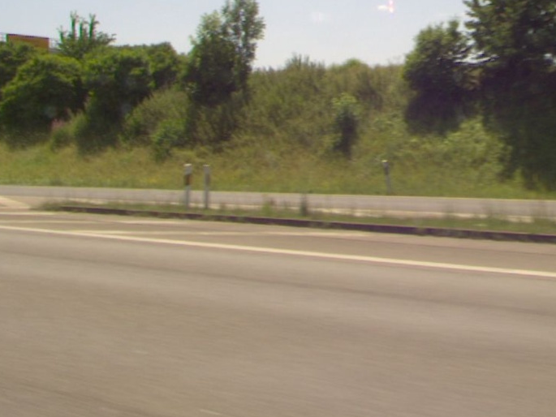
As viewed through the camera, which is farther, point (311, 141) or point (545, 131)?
point (311, 141)

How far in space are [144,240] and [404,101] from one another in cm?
2143

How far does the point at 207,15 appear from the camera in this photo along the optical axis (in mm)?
39078

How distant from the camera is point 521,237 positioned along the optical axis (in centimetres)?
1231

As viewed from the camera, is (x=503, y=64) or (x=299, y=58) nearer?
(x=503, y=64)

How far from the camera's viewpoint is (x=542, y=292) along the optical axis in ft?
26.5

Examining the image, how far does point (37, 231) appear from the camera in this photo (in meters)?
14.7

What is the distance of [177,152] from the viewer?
36.5m

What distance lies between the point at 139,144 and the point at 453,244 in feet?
93.3

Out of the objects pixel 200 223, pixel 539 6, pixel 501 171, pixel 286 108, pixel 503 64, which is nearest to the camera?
pixel 200 223

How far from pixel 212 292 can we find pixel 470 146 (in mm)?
21483

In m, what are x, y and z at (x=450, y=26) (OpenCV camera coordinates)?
(7.02, -7.13, 31.56)

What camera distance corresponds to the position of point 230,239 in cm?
1307

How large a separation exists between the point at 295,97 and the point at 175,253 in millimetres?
24257

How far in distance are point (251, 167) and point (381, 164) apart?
591 centimetres

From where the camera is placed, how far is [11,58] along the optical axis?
4873cm

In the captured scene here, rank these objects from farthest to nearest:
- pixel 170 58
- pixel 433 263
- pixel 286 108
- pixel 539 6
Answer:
pixel 170 58, pixel 286 108, pixel 539 6, pixel 433 263

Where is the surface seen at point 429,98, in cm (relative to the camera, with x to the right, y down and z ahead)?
(632, -438, 3238)

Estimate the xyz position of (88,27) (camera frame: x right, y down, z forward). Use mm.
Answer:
(-11217, -10441, 49203)

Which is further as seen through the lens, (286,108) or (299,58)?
(299,58)

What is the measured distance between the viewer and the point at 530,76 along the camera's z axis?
27765 mm

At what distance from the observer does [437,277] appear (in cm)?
922

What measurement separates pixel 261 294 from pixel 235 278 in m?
1.04
